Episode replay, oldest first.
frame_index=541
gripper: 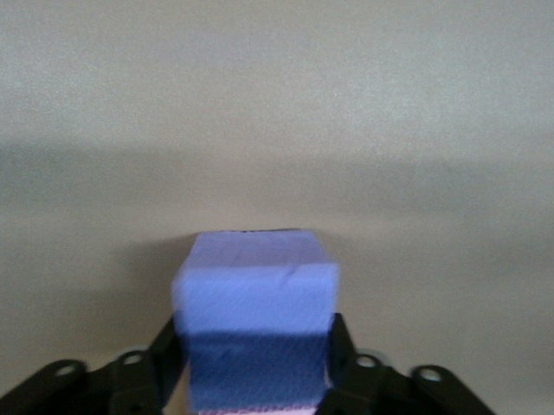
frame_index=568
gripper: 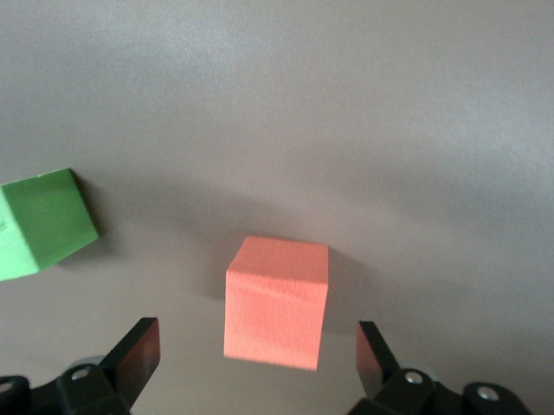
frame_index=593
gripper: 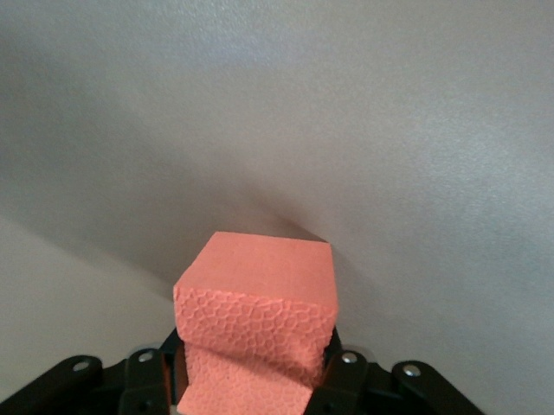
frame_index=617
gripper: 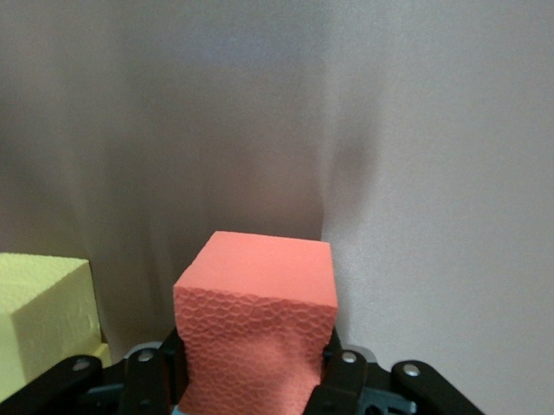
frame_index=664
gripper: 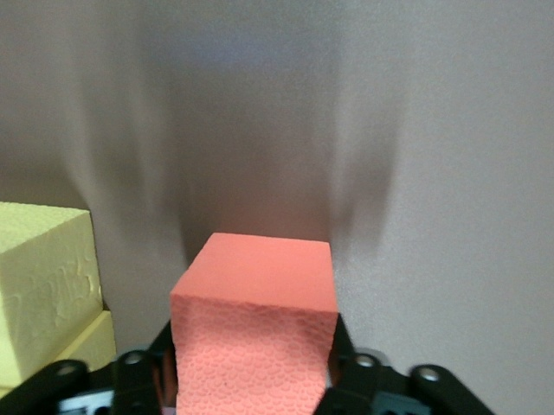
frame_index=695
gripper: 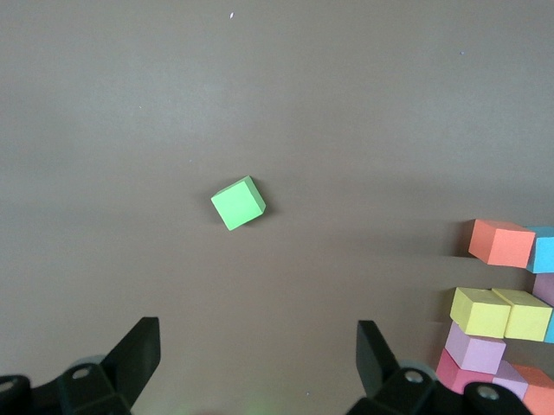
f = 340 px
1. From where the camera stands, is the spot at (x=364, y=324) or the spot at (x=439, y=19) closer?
The spot at (x=364, y=324)
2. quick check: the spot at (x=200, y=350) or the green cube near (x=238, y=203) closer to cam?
The green cube near (x=238, y=203)
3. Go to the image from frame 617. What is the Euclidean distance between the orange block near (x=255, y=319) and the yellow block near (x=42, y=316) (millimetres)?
Roughly 124 millimeters
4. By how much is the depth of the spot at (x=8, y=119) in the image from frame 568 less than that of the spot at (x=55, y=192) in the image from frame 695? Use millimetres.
340 millimeters
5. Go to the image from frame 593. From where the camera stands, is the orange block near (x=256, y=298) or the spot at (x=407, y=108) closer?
The orange block near (x=256, y=298)
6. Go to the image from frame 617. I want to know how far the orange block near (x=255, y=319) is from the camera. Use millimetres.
Roughly 119 millimeters
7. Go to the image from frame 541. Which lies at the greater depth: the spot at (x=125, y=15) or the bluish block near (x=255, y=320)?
The spot at (x=125, y=15)
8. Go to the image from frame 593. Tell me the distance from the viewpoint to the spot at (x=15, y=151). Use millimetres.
Roughly 173 millimeters
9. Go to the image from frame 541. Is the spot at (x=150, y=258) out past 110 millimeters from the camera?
Yes
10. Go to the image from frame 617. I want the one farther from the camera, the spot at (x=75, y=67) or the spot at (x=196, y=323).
The spot at (x=75, y=67)
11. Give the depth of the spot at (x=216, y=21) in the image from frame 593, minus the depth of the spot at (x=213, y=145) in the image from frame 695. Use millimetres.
-413 millimeters
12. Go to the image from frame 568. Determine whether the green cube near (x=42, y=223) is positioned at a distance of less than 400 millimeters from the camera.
Yes
